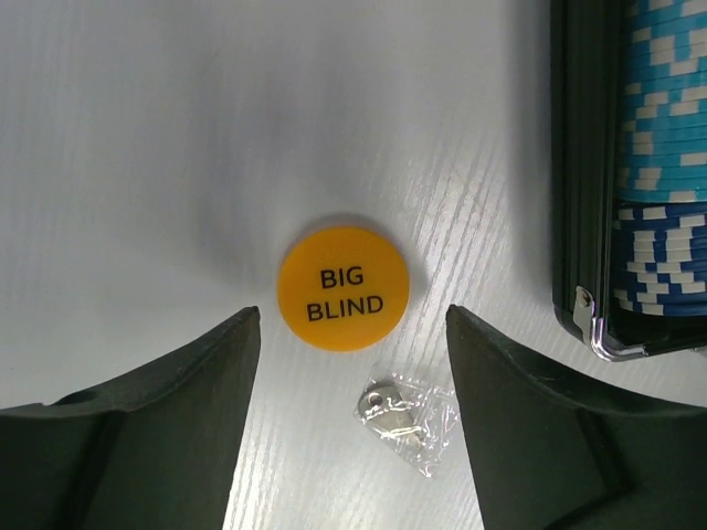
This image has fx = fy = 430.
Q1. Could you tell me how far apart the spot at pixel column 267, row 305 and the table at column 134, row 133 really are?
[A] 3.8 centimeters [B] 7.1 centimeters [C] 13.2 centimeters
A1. [B]

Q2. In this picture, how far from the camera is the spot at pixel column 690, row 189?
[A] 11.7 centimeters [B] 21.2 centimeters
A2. [A]

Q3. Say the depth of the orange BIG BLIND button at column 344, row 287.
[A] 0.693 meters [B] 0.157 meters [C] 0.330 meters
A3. [B]

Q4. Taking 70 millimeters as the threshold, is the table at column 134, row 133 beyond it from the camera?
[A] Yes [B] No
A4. [A]

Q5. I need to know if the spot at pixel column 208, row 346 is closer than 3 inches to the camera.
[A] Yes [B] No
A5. [B]

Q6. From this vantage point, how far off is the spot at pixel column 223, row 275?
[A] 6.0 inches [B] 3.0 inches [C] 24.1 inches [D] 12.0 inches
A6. [A]

